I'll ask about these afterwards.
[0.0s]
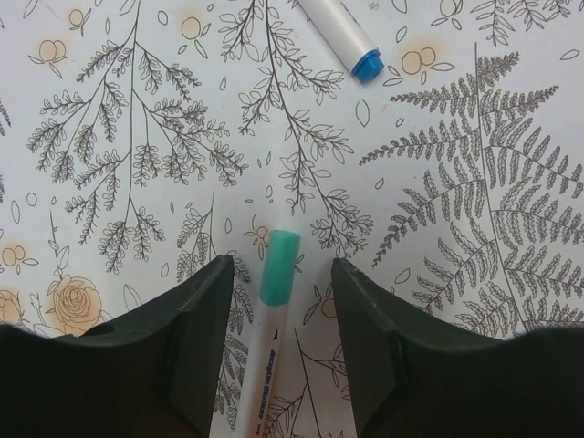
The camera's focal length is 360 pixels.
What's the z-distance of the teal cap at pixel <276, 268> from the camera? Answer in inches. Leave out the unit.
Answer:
5.9
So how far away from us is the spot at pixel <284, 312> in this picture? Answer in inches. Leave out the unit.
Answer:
6.1
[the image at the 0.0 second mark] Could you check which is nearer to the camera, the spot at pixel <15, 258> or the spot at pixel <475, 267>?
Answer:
spot at pixel <475, 267>
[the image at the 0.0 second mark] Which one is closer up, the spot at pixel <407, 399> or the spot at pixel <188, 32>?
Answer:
spot at pixel <407, 399>
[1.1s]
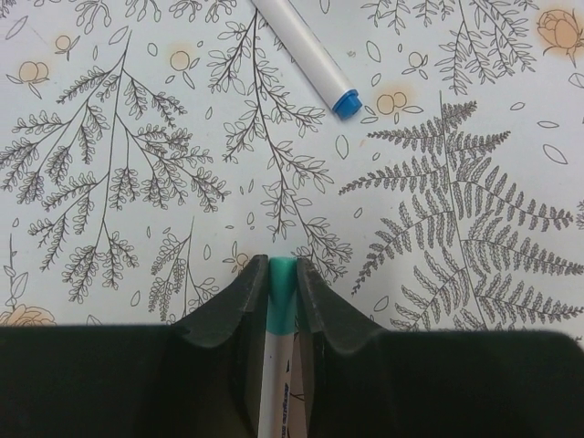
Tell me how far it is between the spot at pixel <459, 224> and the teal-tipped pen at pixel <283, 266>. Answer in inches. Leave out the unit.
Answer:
3.1
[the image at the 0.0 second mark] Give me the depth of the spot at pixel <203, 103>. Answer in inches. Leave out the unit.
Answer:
6.1
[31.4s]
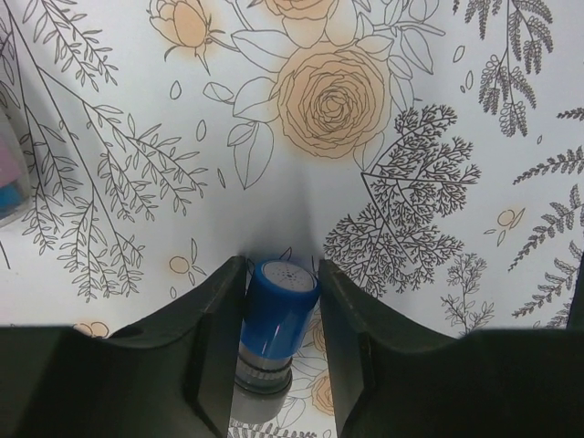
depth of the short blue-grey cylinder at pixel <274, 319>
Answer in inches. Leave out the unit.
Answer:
5.1
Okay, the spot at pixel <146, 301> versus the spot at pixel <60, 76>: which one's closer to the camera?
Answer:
spot at pixel <60, 76>
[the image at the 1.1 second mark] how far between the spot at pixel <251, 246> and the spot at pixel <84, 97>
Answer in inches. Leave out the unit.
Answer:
4.0
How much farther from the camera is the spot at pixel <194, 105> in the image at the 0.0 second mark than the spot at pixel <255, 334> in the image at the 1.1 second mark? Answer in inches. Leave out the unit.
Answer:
2.5
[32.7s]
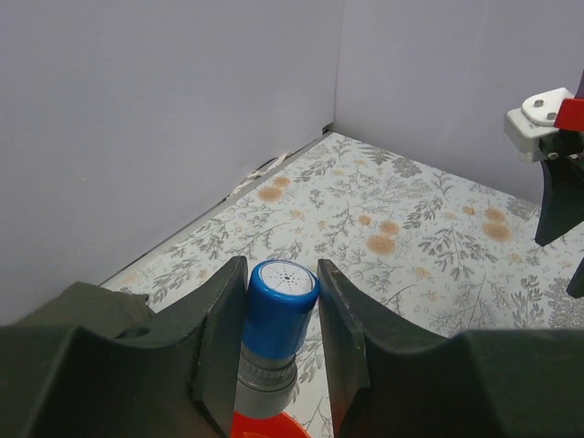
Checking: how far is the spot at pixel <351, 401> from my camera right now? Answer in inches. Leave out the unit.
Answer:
2.9
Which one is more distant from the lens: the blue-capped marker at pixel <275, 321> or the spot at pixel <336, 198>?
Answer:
spot at pixel <336, 198>
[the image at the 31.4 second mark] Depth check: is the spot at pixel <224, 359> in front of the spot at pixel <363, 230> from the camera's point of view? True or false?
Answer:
True.
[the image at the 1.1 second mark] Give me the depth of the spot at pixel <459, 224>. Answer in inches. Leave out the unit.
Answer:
6.0
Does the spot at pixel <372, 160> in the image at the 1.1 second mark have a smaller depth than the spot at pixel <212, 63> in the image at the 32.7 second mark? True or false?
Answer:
True.
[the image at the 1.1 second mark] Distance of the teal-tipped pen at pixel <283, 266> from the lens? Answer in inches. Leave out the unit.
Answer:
5.8
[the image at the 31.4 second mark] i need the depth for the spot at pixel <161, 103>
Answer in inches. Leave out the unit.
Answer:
4.8
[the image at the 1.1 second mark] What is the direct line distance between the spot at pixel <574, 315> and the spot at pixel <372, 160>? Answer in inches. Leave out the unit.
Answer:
4.2
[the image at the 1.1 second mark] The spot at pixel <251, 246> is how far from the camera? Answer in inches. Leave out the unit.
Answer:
6.1
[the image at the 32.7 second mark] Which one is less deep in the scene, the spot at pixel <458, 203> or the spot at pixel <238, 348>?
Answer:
spot at pixel <238, 348>
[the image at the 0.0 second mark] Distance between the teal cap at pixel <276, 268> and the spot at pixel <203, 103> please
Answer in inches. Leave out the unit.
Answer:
3.1
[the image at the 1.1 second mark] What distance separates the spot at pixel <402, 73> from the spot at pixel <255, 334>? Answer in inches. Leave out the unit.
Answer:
5.1
